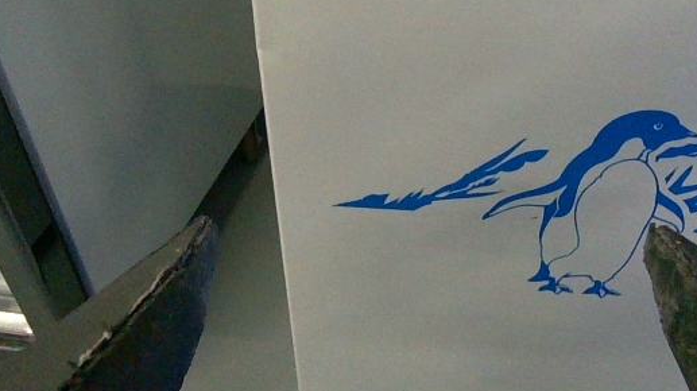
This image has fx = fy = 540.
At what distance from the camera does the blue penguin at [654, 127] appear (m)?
0.256 m
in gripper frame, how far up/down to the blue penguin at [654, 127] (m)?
0.059 m down
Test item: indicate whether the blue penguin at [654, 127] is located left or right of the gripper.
right
